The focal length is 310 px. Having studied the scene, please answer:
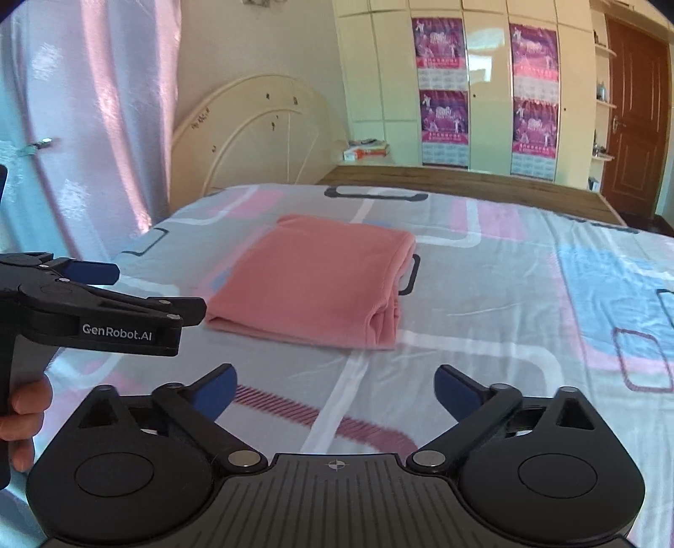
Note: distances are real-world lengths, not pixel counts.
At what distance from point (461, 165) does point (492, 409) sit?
8.850 ft

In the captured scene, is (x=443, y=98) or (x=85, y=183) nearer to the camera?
(x=85, y=183)

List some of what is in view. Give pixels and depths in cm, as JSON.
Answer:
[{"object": "patterned bed sheet", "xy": [484, 295], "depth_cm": 41.1}, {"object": "cream headboard", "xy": [252, 135], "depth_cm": 129.7}, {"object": "pink garment", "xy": [311, 282], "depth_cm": 41.7}]

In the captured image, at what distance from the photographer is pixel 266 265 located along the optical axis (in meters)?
0.439

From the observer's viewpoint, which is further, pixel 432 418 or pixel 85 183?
pixel 85 183

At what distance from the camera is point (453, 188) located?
171.3 cm

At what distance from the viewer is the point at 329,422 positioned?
29.4 cm

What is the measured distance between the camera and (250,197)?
78.8 centimetres

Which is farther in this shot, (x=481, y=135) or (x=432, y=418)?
(x=481, y=135)

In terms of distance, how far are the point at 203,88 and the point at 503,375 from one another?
138.7cm

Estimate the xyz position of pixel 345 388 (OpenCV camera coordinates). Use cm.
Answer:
(0.7, 10.1, 32.3)

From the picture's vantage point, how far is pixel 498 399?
0.079 m

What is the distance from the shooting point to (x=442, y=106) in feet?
6.854

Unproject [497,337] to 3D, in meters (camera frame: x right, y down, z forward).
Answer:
(0.192, 0.053, 0.346)

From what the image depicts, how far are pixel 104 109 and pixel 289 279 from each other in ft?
2.179

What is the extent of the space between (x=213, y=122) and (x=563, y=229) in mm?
1245

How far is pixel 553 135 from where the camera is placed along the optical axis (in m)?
1.848

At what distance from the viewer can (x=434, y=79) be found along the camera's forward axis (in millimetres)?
1970
